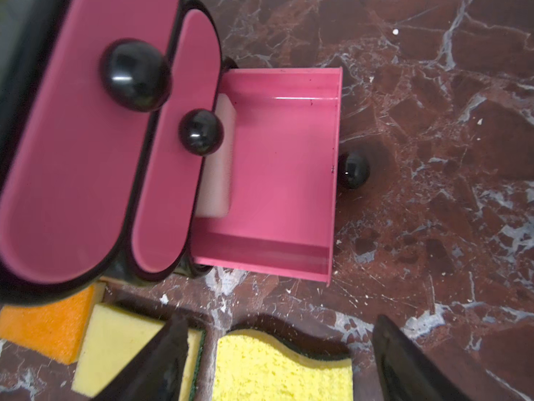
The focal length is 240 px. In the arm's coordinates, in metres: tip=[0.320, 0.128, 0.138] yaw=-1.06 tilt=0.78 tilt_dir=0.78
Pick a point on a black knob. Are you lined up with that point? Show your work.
Black knob: at (134, 67)
Where the gripper would land if lowered straight down: (315, 290)
Error right in the image ≈ -0.058 m
Error up in the image ≈ 0.098 m
Image right, in the arm's axes = (cos(yaw), sin(yaw)) = (cos(-1.06), sin(-1.06)) = (0.489, -0.872)
Image up, in the arm's axes = (-sin(yaw), cos(yaw)) = (0.872, 0.489)
Move = error right × image right + error up × image up = -0.058 × (0.489, -0.872) + 0.098 × (0.872, 0.489) = (0.057, 0.098) m
Goal = tip + move = (0.320, 0.128) + (0.057, 0.098) = (0.377, 0.226) m
Length of the move = √(0.057² + 0.098²) = 0.113 m
Lined up (within 0.02 m)? 0.113 ≥ 0.02, so no
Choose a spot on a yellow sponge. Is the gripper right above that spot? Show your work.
Yellow sponge: at (262, 371)
Where the gripper would land if lowered straight down: (315, 290)
Error right in the image ≈ -0.042 m
Error up in the image ≈ -0.054 m
Image right, in the arm's axes = (cos(yaw), sin(yaw)) = (cos(-1.06), sin(-1.06)) = (0.489, -0.872)
Image up, in the arm's axes = (-sin(yaw), cos(yaw)) = (0.872, 0.489)
Move = error right × image right + error up × image up = -0.042 × (0.489, -0.872) + (-0.054) × (0.872, 0.489) = (-0.068, 0.010) m
Goal = tip + move = (0.320, 0.128) + (-0.068, 0.010) = (0.252, 0.138) m
Length of the move = √((-0.068)² + 0.010²) = 0.069 m
Lined up (within 0.02 m)? 0.069 ≥ 0.02, so no
